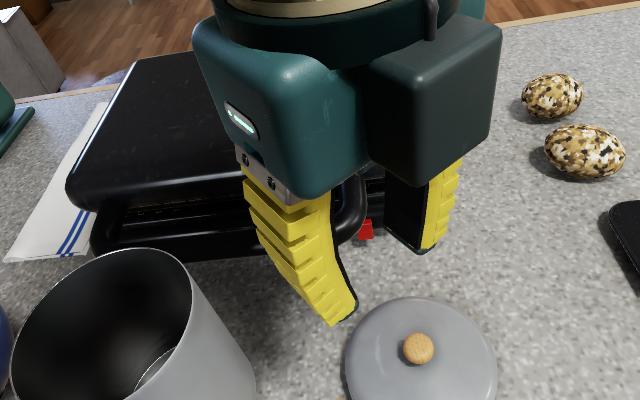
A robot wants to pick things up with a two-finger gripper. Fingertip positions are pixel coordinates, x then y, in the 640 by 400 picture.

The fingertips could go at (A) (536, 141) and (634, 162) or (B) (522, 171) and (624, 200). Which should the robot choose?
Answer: A

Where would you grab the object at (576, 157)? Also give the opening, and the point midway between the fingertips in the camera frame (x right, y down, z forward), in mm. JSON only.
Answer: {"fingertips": [[532, 155], [635, 160]], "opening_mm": 90, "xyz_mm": [257, -41, 430]}

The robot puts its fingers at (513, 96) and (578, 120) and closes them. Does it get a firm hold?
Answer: Yes

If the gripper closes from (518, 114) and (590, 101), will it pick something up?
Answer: Yes

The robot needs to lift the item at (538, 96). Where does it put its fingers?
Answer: [[510, 108], [592, 98]]

